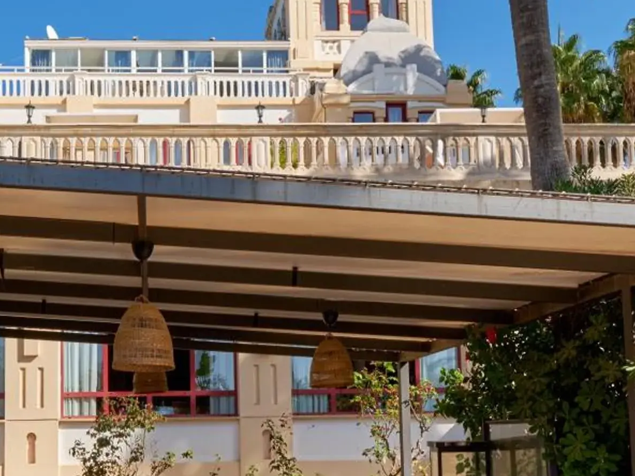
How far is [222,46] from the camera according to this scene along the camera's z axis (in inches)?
1358

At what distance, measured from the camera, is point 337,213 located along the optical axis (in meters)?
5.36

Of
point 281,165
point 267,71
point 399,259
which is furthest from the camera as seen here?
point 267,71

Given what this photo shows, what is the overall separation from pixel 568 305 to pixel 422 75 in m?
17.5

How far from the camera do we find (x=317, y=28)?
33520 mm

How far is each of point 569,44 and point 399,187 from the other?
22.4 meters

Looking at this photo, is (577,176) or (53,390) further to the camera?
(53,390)

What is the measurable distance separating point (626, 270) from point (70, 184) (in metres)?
3.68

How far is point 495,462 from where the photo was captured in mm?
9569

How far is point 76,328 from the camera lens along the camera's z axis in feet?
35.1

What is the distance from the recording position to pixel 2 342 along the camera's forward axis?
14.3 metres

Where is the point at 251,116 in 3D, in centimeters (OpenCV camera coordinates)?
(-160, -288, 2478)

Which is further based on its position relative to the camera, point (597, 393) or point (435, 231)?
point (597, 393)

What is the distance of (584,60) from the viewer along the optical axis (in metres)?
25.9

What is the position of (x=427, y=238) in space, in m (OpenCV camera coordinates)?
(0.63, 0.01, 6.09)

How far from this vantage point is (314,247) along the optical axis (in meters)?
6.27

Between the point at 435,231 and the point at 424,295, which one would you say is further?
the point at 424,295

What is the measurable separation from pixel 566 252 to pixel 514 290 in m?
1.27

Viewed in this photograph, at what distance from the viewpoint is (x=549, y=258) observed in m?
6.47

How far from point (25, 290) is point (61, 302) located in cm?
98

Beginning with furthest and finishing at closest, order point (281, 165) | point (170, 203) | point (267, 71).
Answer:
point (267, 71) → point (281, 165) → point (170, 203)

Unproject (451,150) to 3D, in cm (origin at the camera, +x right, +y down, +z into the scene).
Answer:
(181, -117, 1453)

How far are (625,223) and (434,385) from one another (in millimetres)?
9678
